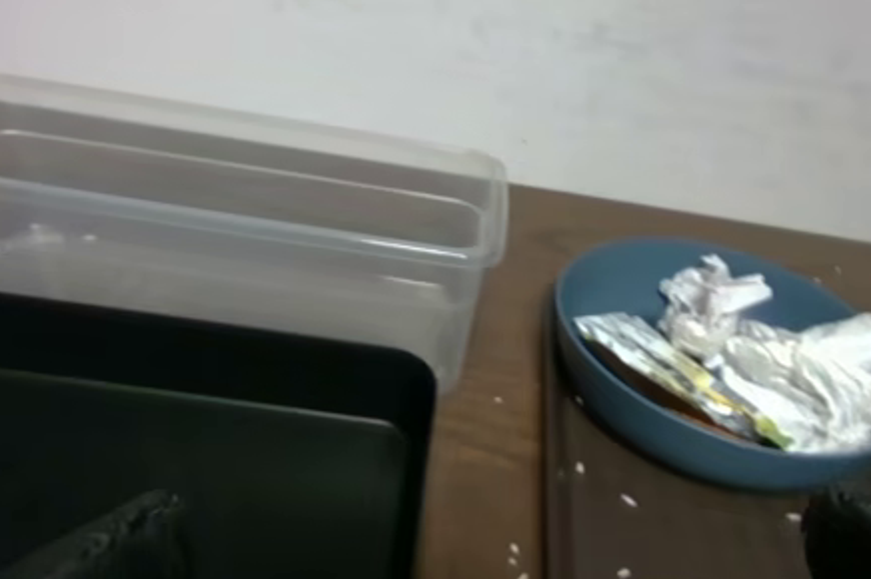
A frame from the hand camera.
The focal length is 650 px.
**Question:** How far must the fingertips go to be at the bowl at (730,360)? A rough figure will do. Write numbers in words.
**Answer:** three hundred thirty millimetres

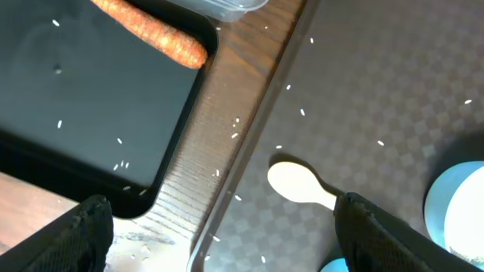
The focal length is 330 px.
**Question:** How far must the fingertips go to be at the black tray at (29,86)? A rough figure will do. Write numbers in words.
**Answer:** two hundred eighty-two millimetres

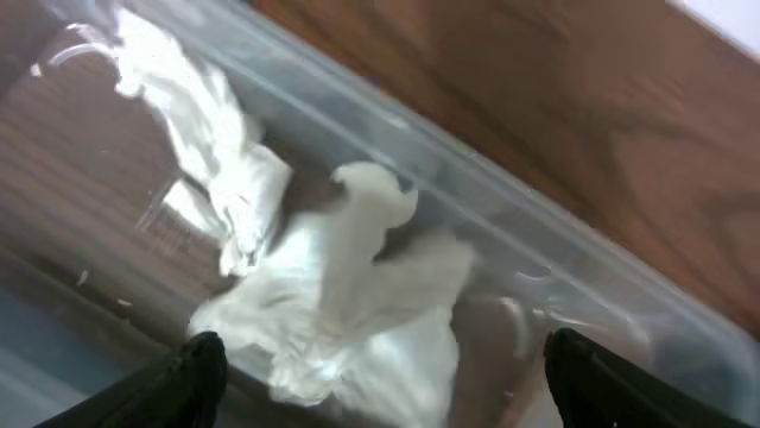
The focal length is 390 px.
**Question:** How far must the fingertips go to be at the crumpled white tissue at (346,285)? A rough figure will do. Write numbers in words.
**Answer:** sixty-three millimetres

